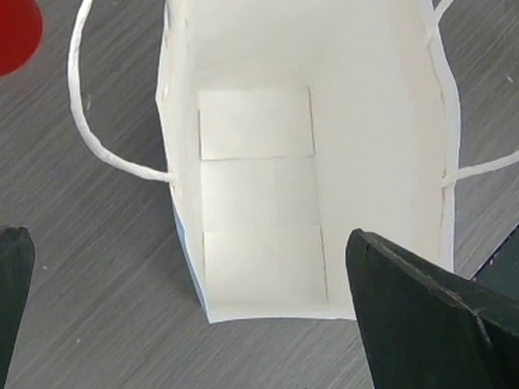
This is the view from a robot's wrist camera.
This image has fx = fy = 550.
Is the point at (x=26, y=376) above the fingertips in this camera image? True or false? False.
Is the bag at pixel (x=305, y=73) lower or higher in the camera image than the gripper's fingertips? The bag at pixel (x=305, y=73) is higher in the camera image.
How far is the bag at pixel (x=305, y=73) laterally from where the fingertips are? Lining my fingers up with the bag at pixel (x=305, y=73) takes a sideways move of 10.2 centimeters to the right.
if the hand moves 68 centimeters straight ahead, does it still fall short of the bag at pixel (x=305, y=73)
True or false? False.
